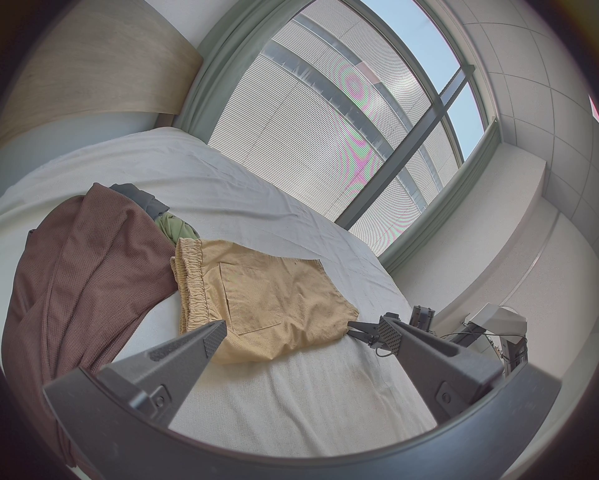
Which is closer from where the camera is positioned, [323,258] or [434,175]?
[323,258]

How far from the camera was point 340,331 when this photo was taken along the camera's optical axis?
0.38m

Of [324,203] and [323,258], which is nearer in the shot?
[323,258]

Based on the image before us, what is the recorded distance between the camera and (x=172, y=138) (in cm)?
59.4

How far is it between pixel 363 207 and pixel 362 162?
0.41m

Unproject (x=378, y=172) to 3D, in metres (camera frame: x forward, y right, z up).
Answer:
(1.377, 0.749, 0.647)

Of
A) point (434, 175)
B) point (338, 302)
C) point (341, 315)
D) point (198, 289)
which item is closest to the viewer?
point (198, 289)

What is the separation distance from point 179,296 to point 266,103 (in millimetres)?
1218

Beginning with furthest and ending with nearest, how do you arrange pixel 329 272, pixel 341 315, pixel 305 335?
pixel 329 272, pixel 341 315, pixel 305 335

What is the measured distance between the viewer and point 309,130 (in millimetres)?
1054

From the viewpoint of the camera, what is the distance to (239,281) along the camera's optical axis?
0.28 m

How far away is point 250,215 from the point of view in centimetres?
55.3

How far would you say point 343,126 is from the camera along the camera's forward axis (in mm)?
1079

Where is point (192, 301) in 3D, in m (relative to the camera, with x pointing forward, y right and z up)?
(0.168, -0.130, -0.073)

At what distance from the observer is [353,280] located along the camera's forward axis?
2.329 ft

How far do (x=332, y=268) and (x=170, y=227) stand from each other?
0.57 meters

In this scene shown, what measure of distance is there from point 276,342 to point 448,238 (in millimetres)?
2303

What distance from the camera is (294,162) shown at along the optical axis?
1.18 metres

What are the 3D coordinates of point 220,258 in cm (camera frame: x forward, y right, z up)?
(26.1, -13.6, -3.1)

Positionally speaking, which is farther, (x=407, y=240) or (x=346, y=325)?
(x=407, y=240)

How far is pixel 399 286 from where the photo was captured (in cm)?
184.2

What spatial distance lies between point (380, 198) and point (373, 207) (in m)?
0.10

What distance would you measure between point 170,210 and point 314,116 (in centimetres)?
115.3
